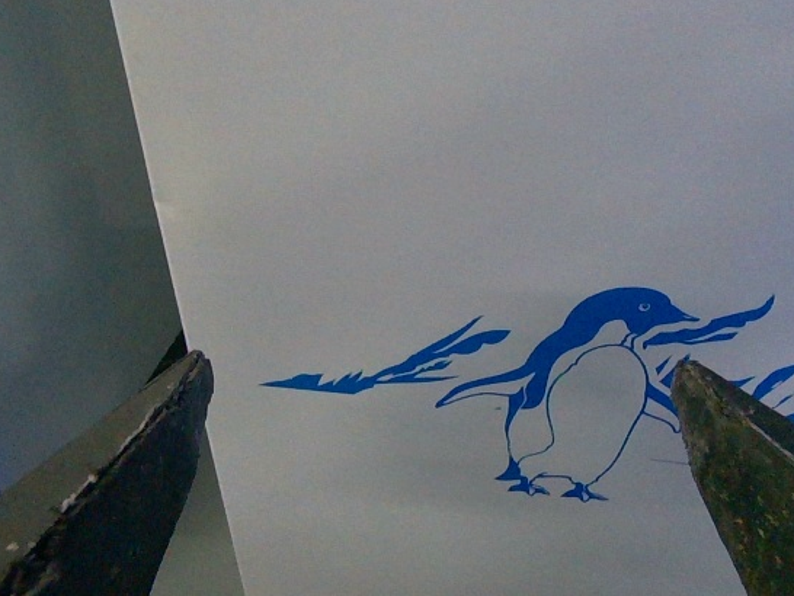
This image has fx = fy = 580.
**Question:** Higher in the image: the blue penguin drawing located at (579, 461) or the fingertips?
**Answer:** the fingertips

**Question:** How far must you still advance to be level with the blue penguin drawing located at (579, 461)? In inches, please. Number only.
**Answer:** 4.1

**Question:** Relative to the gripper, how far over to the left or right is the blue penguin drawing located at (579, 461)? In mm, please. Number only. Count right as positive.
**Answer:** 78

